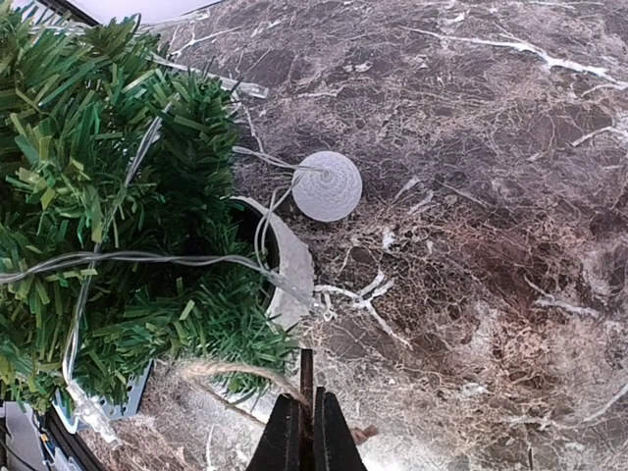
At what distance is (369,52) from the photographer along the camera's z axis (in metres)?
0.283

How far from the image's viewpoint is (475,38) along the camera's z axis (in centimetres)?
23.6

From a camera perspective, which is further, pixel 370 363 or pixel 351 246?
pixel 351 246

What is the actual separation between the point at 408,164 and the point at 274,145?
12.8 cm

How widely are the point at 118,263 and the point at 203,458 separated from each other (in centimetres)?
26.4

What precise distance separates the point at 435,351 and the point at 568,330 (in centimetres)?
9.2

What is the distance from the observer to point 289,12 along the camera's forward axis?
1.154ft

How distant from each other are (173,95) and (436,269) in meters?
0.189

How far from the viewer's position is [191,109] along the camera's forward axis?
0.324 ft

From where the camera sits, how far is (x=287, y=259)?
203 millimetres

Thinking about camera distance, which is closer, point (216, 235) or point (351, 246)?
point (216, 235)

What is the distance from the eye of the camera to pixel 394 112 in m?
0.256

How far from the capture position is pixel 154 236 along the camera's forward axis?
0.350 feet

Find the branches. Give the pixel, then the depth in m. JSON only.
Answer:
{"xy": [148, 257], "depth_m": 0.093}

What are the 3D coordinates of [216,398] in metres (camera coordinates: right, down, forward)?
(-0.074, 0.136, 0.253)

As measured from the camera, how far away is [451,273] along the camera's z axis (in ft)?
0.685

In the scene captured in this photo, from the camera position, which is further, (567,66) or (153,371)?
(153,371)

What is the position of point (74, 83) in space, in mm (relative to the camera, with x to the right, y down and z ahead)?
(-73, -48, 82)
